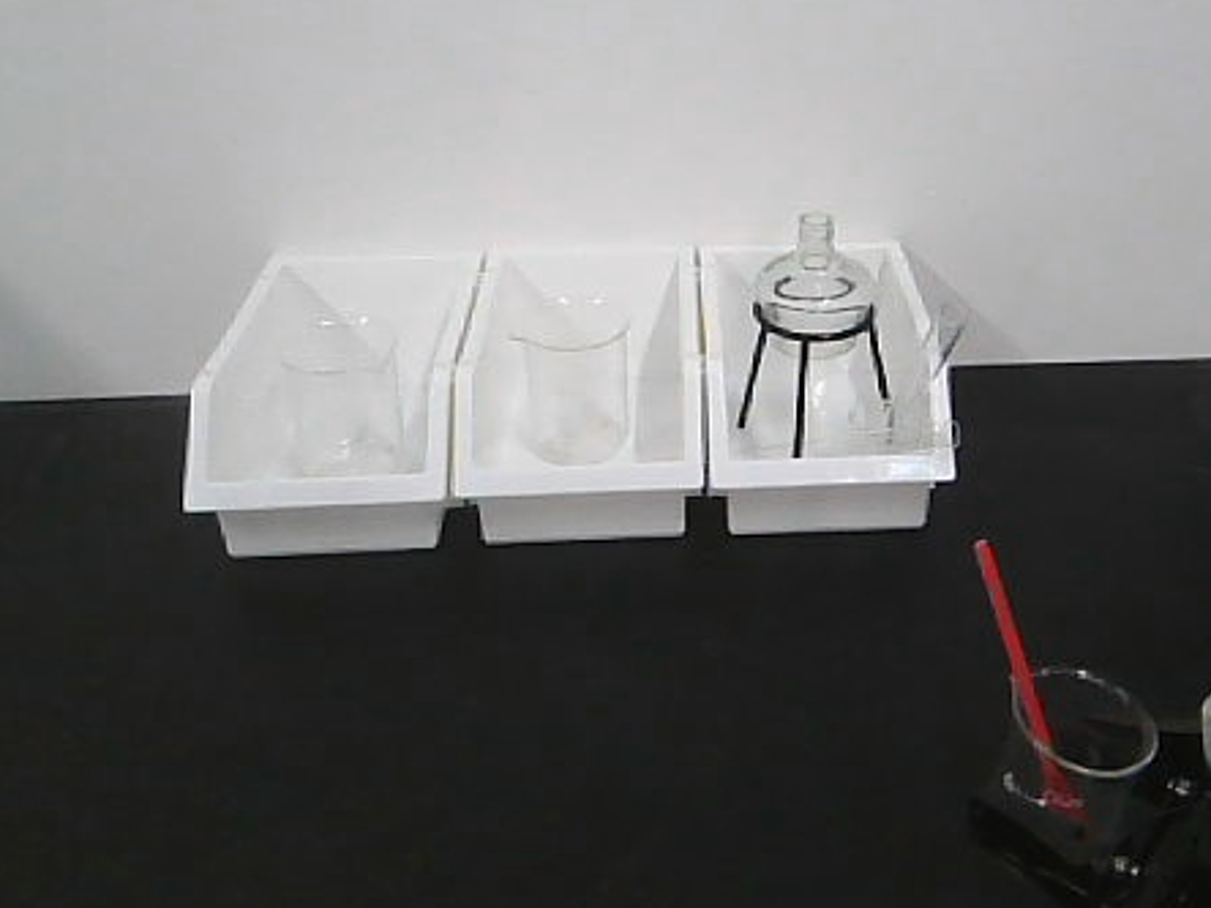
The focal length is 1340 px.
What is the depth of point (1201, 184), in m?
1.030
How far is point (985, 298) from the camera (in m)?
1.050
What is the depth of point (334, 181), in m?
0.975
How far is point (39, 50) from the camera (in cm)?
92.3
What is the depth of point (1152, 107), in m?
1.000
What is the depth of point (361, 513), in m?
0.839
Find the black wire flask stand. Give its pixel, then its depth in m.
(800, 374), 1.037 m
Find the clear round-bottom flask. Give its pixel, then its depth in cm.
(811, 304), 90.2 cm
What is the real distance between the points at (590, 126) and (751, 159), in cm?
12.1
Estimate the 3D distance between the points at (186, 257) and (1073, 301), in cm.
67.6
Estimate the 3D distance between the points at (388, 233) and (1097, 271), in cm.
54.1
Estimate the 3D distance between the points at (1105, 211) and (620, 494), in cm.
44.1
